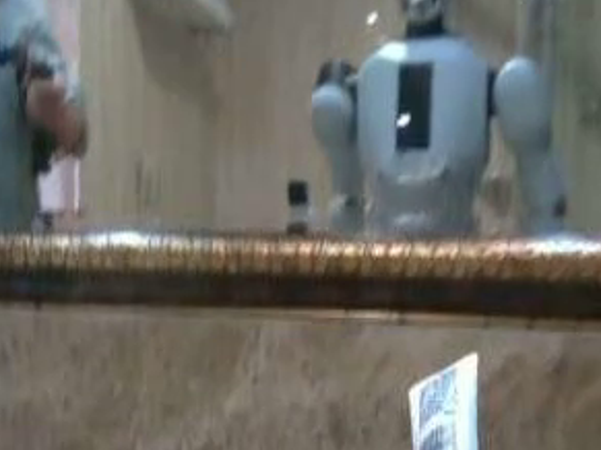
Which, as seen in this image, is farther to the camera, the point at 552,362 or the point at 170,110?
the point at 170,110

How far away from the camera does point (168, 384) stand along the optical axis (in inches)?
24.88

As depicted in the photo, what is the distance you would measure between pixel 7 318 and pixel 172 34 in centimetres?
225.5

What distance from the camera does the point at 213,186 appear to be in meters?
3.157

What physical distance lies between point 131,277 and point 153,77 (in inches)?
86.20

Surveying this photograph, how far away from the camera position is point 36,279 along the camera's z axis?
0.672 m

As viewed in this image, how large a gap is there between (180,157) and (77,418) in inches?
90.30

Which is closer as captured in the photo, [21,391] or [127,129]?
[21,391]

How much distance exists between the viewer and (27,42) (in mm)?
1753

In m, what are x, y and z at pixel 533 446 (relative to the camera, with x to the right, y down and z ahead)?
(0.192, 0.137, 0.526)

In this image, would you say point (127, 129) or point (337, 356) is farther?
point (127, 129)

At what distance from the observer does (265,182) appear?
313.1cm

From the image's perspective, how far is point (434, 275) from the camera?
54.7 cm

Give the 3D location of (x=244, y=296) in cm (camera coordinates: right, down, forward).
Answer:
(-4.7, 4.8, 60.9)

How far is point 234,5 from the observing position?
3.141 m

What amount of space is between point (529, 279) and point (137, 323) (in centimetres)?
35.2

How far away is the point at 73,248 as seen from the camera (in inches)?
25.53
